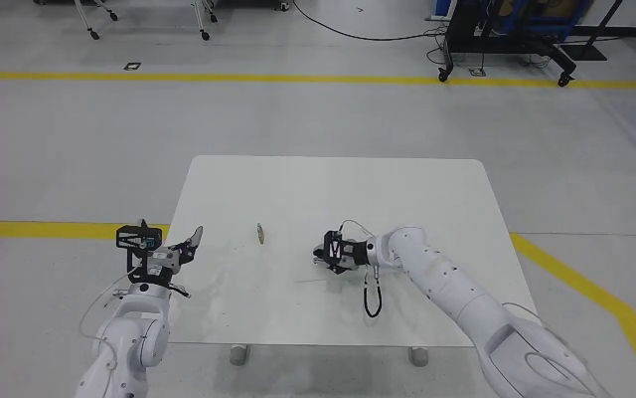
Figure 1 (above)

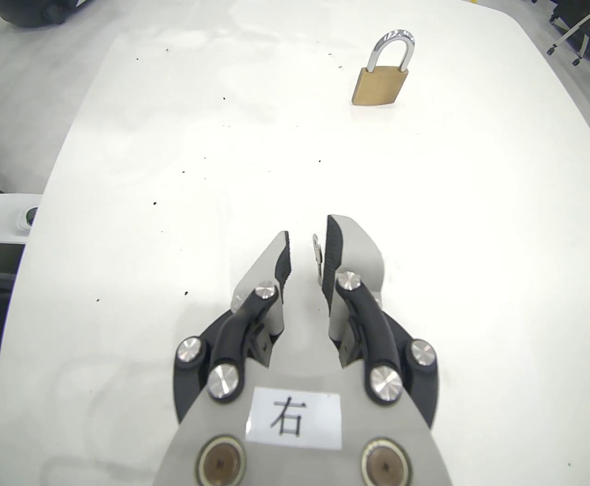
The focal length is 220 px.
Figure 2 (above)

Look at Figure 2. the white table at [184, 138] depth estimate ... 18.8 cm
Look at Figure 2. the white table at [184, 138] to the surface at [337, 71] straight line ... 17.2 cm
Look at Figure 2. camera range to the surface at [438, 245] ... 16.0 cm
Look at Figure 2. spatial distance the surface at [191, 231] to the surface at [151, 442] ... 12.8 cm
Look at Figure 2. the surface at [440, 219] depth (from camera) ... 16.9 cm
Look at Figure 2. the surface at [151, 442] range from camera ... 11.0 cm
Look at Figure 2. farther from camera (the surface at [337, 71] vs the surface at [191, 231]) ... the surface at [337, 71]
